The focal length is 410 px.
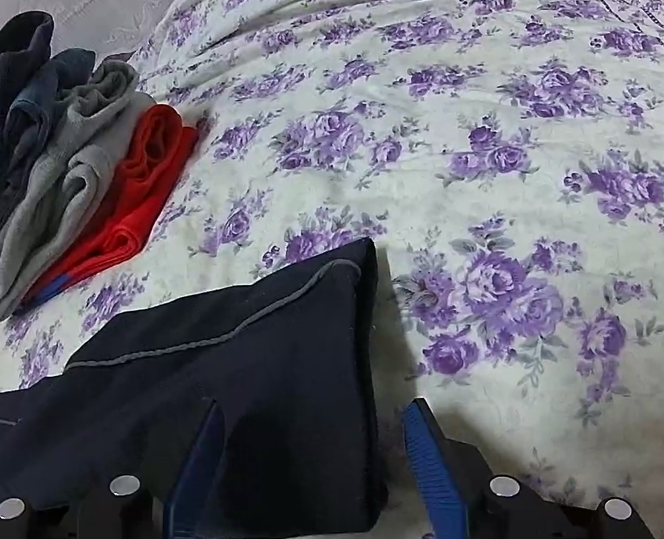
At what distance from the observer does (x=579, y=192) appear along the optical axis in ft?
0.51

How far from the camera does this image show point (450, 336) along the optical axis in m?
0.14

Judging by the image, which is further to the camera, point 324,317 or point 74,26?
point 74,26

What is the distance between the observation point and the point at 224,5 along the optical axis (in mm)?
442

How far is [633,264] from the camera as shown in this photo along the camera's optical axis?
12.4cm

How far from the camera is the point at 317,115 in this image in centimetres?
26.6

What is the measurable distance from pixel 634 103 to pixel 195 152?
1.045 feet

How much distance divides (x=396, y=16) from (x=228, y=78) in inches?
7.15

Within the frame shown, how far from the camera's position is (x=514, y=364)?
124 mm

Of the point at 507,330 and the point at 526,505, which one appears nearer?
the point at 526,505

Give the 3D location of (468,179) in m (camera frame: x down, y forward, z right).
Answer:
(-0.044, 0.183, 0.065)

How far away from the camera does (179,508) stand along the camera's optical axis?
67 millimetres

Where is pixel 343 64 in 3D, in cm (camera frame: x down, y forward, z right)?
(-16.7, 30.2, 1.1)

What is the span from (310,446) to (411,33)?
323mm

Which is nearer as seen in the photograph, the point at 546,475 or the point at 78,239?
the point at 546,475

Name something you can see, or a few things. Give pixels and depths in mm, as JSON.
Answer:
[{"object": "dark navy pants", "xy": [246, 384], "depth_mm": 141}, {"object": "floral bedspread", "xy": [577, 186], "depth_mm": 156}]

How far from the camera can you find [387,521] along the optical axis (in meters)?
0.11

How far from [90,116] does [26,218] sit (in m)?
0.09
